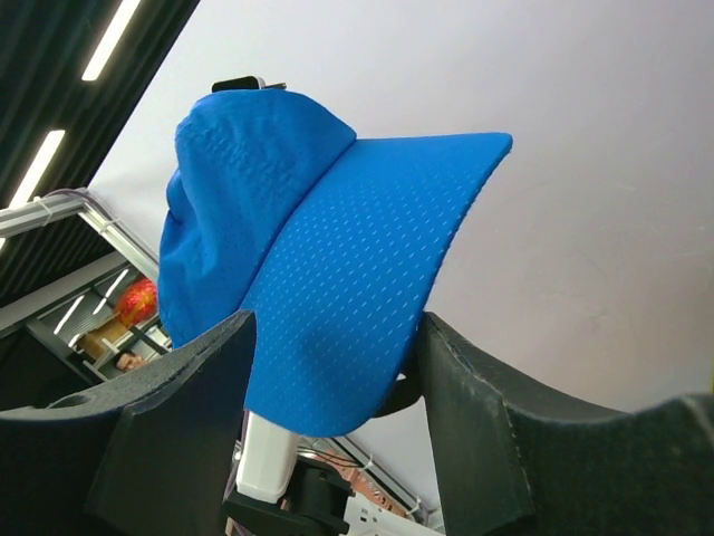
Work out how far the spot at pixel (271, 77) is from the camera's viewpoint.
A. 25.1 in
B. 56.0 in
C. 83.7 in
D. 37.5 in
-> A. 25.1 in
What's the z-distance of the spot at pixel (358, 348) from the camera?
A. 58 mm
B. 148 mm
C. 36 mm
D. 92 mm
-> B. 148 mm
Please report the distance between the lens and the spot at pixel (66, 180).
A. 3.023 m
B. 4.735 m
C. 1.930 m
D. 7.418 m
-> A. 3.023 m
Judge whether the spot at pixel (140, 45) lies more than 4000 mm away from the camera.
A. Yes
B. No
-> B. No
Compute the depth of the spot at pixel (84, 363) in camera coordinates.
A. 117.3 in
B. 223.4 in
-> A. 117.3 in
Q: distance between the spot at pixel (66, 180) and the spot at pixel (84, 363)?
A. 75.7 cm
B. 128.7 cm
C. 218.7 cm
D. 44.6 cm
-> B. 128.7 cm
